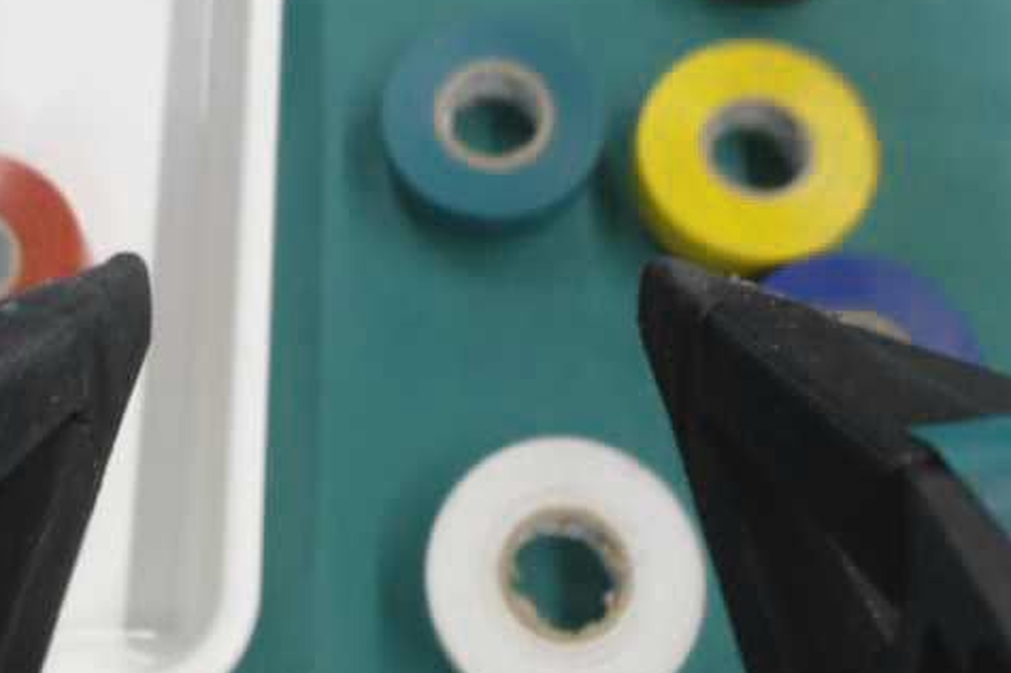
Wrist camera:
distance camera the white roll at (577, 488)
approx. 38.1 centimetres

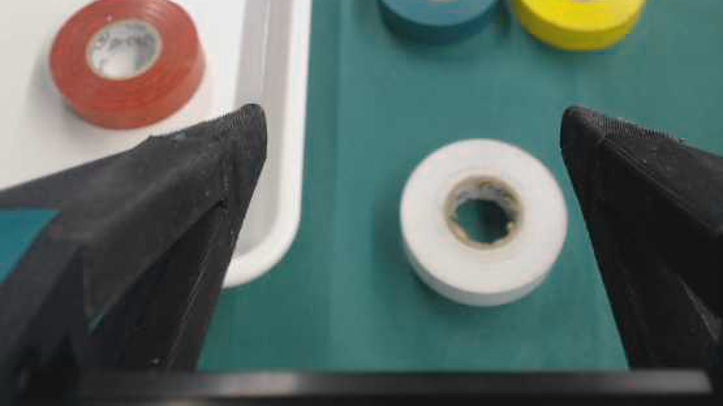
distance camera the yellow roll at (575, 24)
approx. 44.9 centimetres

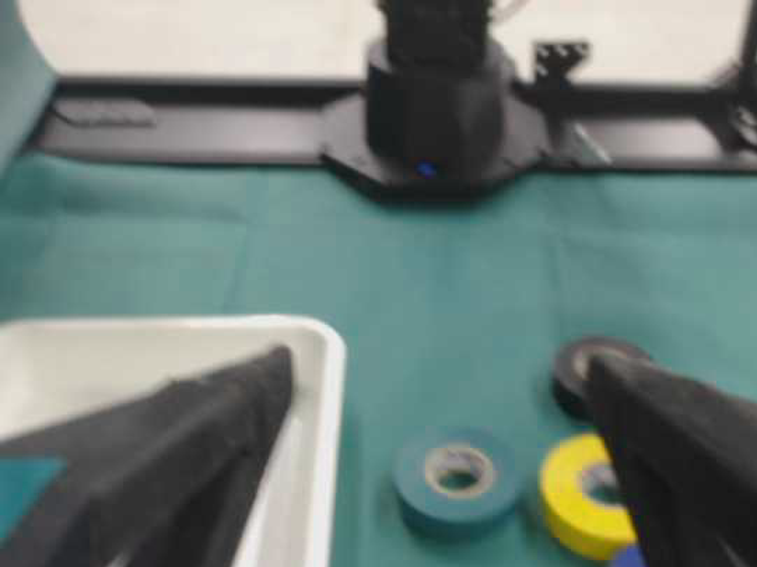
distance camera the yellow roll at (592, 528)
approx. 46.5 centimetres

